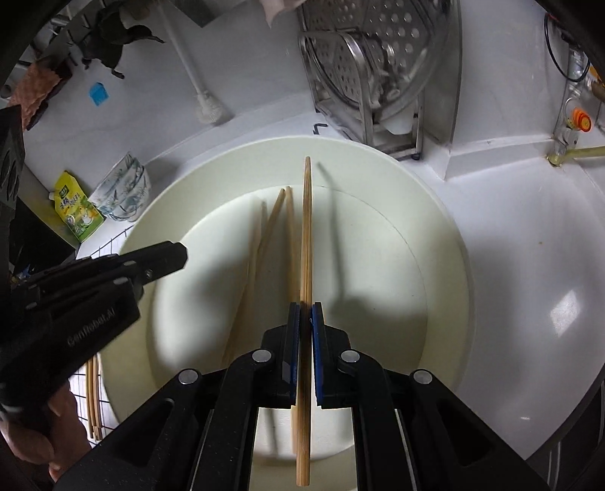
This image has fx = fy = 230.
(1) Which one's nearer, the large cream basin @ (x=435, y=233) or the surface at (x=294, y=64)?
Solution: large cream basin @ (x=435, y=233)
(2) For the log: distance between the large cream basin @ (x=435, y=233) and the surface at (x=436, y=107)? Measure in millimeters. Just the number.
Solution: 179
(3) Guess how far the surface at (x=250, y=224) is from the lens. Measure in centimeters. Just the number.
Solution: 22.9
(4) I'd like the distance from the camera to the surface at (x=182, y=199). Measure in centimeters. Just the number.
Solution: 22.4
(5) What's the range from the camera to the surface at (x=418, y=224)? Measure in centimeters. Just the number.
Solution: 15.5
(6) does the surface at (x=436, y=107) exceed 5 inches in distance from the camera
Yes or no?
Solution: Yes
